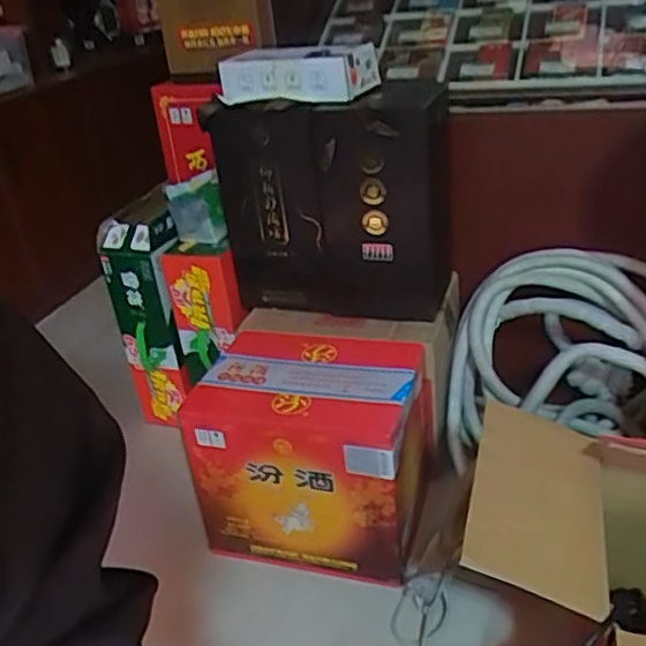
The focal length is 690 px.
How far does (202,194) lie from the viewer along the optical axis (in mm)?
1203

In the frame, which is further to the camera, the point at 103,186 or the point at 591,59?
the point at 103,186

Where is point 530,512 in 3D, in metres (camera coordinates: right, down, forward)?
(0.216, 0.198, 0.724)

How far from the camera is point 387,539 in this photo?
1002mm

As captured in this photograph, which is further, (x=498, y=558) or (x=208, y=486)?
(x=208, y=486)

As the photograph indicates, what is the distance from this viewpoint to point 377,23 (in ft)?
3.89

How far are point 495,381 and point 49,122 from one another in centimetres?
148.7

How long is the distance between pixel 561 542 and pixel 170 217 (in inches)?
32.46

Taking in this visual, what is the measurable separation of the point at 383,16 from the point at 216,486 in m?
0.83

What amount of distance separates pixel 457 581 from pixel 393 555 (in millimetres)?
99

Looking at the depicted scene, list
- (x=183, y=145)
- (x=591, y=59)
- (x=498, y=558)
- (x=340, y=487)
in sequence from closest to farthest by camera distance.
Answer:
(x=498, y=558) < (x=340, y=487) < (x=591, y=59) < (x=183, y=145)

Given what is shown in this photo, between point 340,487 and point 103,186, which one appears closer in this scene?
point 340,487

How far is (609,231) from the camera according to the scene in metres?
1.09

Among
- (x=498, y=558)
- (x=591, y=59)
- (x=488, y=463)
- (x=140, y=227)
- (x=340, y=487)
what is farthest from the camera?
(x=140, y=227)

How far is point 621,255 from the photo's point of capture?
44.38 inches

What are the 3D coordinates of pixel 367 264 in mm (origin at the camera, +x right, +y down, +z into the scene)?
(74, -97, 1159)

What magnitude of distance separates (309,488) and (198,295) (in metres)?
0.41

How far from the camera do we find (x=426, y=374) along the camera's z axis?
1.11 metres

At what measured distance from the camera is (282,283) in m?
1.27

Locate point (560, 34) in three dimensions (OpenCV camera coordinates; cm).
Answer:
(35.4, -43.1, 103.3)

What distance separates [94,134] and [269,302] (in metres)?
1.07

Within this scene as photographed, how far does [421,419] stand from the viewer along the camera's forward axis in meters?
1.15

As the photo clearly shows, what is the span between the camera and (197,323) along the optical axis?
124.3 cm
